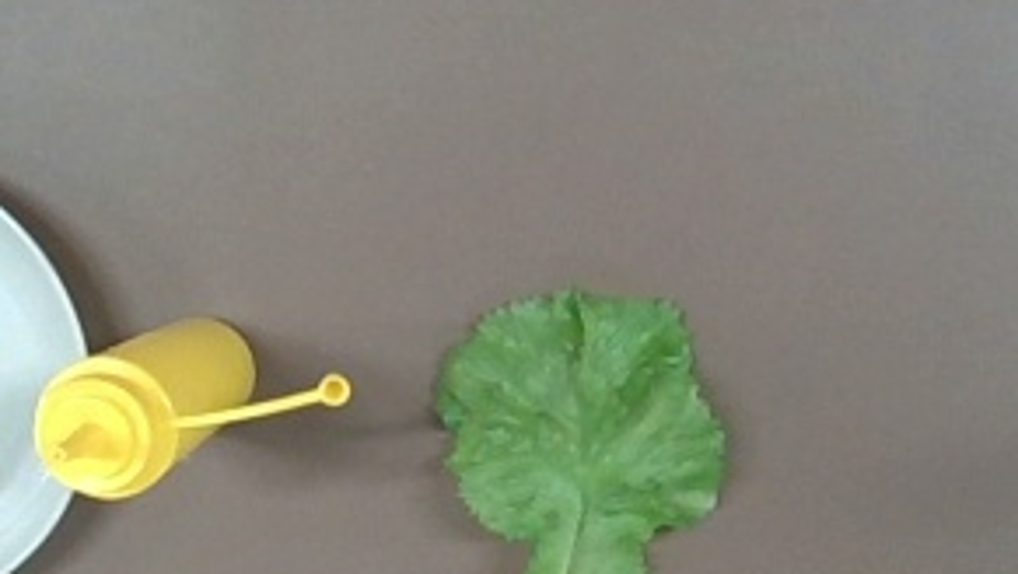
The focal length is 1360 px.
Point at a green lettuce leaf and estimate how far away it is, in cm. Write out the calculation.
Pixel: (589, 446)
Opposite edges: (465, 505), (718, 421)
Size in the image = √((718 - 465)² + (505 - 421)²) = 267 px
True size ≈ 11.2 cm
Depth = focal length × true size / size in the image = 1360 × 11.2 / 267 = 57.0 cm
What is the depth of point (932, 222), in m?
0.57
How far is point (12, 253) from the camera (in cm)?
55.9
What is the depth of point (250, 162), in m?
0.57
